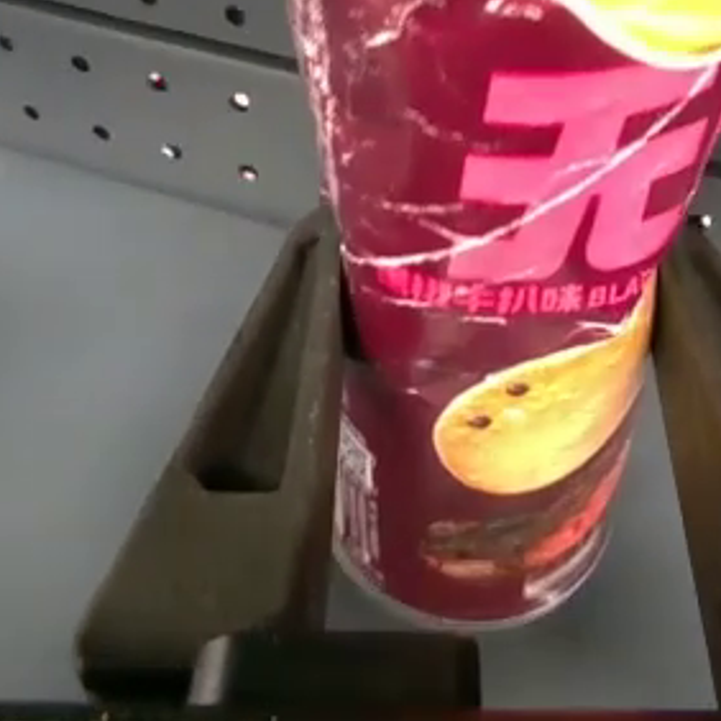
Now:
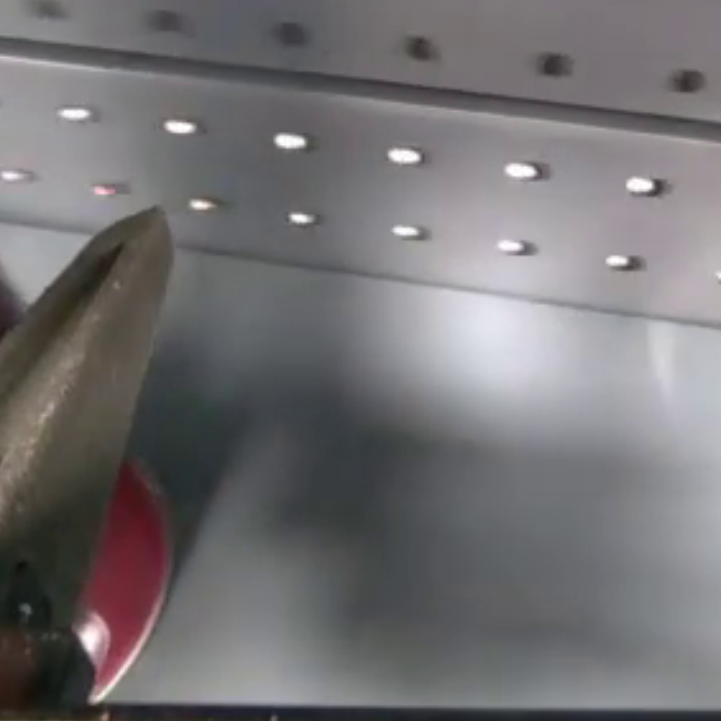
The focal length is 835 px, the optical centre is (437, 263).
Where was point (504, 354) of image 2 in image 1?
out of view
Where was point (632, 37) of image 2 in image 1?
out of view
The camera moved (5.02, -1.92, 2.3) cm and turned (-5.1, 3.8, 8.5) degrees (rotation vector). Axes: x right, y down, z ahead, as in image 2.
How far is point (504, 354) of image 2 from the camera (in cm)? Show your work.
Match in image 1: out of view, so can't triangulate
Depth by eye: about 20.9 cm
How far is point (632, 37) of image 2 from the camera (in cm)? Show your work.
Match in image 1: out of view, so can't triangulate
Depth by eye: about 14.9 cm
